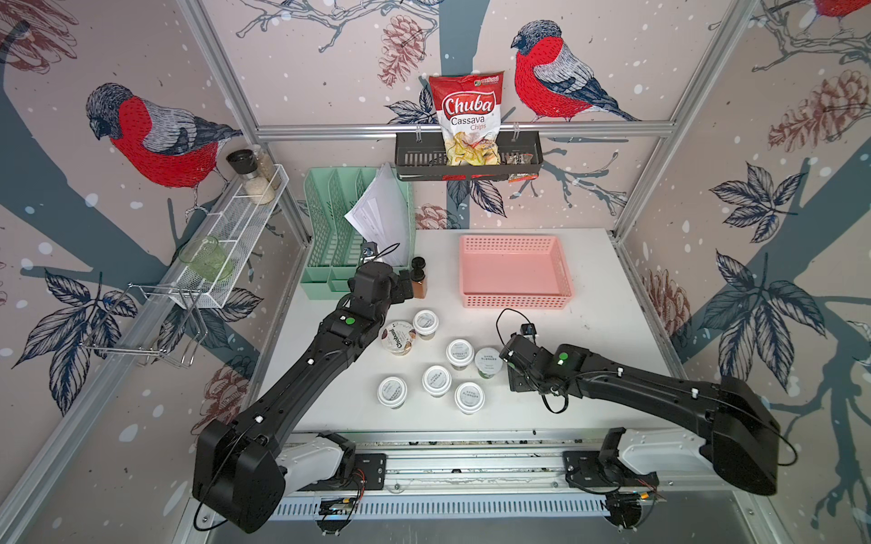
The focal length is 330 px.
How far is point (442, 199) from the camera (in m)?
1.178
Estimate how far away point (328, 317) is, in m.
0.586
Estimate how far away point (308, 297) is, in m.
1.053
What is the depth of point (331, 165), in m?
1.070
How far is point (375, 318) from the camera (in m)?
0.601
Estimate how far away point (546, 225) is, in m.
1.258
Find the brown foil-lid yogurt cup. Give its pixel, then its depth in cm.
(398, 337), 91.3 cm
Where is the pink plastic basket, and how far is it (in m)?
(500, 271), 1.135 m
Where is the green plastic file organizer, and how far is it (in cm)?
(331, 238), 123.2 cm
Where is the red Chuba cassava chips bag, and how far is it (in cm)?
(469, 141), 86.9 cm
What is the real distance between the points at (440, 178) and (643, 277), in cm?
79.0
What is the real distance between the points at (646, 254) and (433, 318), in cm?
76.6
